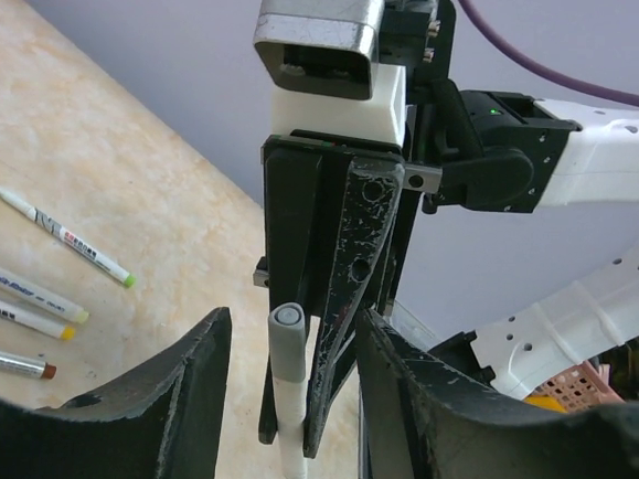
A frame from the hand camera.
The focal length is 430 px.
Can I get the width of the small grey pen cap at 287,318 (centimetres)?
1.2
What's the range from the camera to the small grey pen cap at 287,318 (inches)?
5.6
